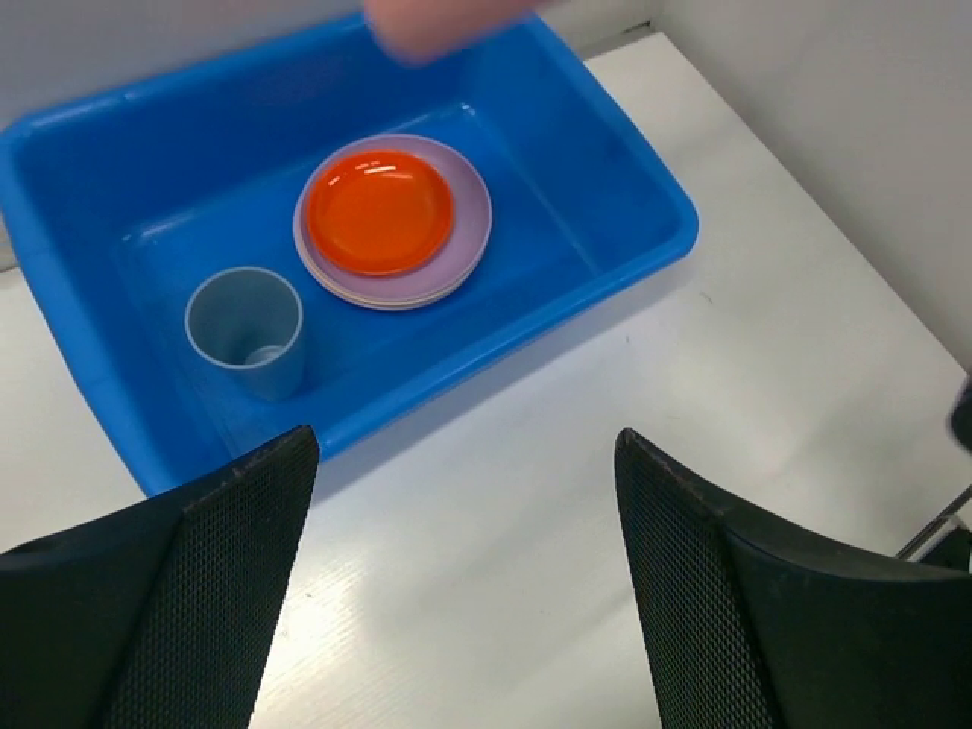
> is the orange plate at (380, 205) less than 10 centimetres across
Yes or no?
No
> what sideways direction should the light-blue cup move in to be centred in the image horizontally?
Right
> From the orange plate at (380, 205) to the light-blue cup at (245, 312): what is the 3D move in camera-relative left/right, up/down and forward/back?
9.9 centimetres left, 12.3 centimetres down and 11.1 centimetres back
